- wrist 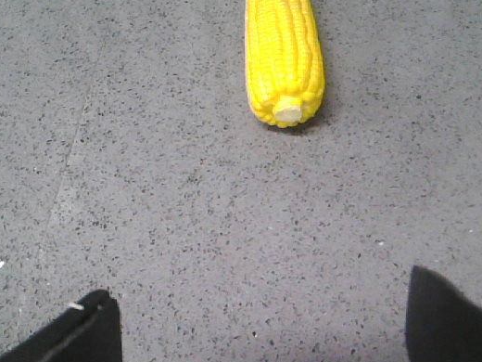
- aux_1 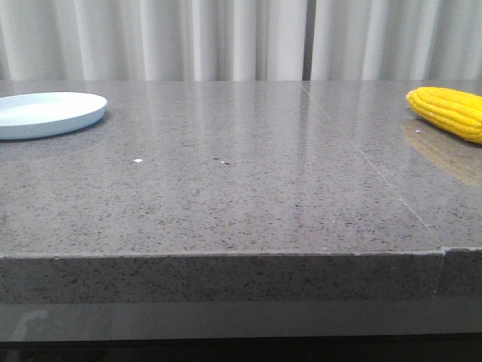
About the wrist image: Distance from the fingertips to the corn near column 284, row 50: 211 mm.
